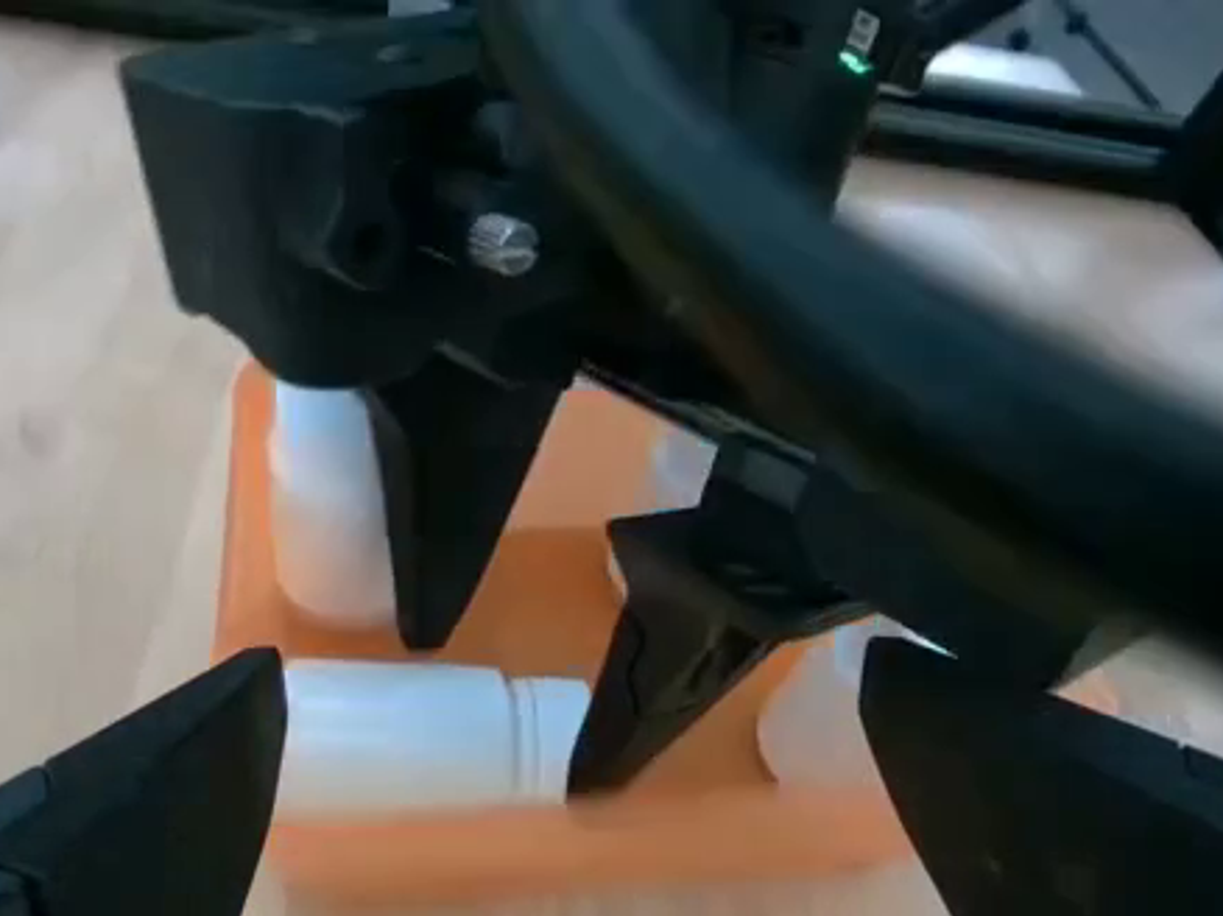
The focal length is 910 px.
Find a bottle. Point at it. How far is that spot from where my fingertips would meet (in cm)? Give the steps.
Where the fingertips would meet: at (569, 670), depth ≈ 11.0 cm
Bottle: at (411, 735), depth ≈ 20.3 cm
Ahead = object depth − fingertip depth = 20.3 − 11.0 = 9.3 cm
Right of the fingertips ≈ -2.7 cm
Down from the fingertips ≈ 3.1 cm
Straight-line distance = √(ahead² + right² + down²) = √(9.3² + (-2.7)² + 3.1²) = 10.2 cm
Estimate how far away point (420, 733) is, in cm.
20.3
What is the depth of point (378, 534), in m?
0.22
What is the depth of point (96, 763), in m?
0.07
